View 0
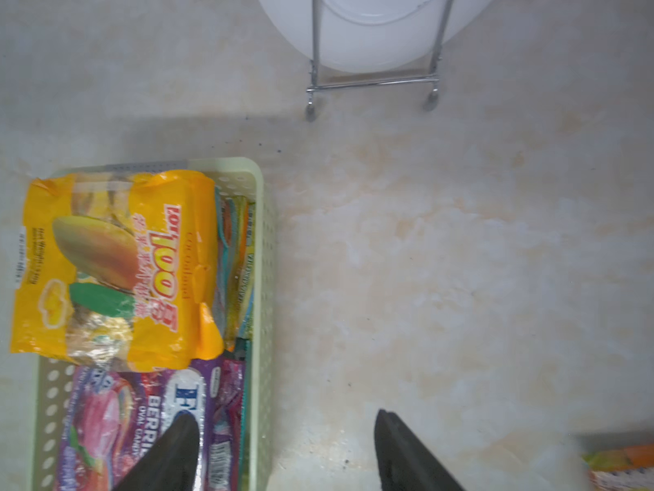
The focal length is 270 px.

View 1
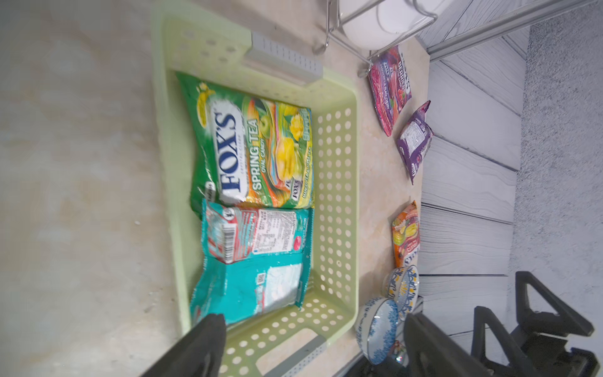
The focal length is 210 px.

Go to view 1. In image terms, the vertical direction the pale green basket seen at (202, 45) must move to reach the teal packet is down.
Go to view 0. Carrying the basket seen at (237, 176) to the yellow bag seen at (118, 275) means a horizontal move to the left in the frame.
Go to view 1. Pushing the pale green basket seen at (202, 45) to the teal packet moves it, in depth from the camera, farther
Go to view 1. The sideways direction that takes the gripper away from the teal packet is right.
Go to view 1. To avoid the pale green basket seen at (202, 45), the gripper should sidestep right.
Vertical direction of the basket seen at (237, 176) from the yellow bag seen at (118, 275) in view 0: up
